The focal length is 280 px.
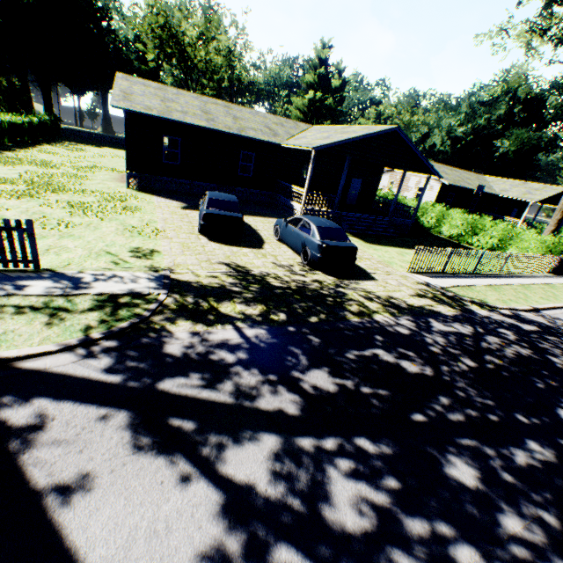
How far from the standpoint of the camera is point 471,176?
39344mm

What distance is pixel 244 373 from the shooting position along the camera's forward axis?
5.20 m

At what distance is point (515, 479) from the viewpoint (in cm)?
427

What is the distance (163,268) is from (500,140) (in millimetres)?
63199

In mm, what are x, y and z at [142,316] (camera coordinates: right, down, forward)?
(-2995, 746, 6047)

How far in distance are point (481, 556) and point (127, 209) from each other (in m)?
15.4

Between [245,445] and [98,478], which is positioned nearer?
[98,478]

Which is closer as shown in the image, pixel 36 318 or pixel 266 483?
pixel 266 483

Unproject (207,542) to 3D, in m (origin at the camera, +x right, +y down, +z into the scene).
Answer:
(-0.77, 2.70, 2.92)

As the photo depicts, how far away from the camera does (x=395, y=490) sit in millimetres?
3773

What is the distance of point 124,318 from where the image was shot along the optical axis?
5.86 meters

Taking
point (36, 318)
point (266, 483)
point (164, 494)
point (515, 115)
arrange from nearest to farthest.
point (164, 494) < point (266, 483) < point (36, 318) < point (515, 115)

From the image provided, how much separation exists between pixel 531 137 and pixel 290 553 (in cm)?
6066

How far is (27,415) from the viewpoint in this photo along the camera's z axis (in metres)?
3.77

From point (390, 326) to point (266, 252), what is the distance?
587 centimetres

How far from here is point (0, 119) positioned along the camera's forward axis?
24719mm

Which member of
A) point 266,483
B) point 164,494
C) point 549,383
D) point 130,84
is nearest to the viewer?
point 164,494

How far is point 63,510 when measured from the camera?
293 centimetres

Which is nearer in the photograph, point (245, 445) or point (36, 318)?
point (245, 445)

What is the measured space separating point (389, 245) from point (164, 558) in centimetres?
1732

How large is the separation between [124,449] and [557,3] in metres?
31.8

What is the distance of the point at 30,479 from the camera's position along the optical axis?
313 cm

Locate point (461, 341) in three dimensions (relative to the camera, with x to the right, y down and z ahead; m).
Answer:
(5.03, 1.68, 7.86)
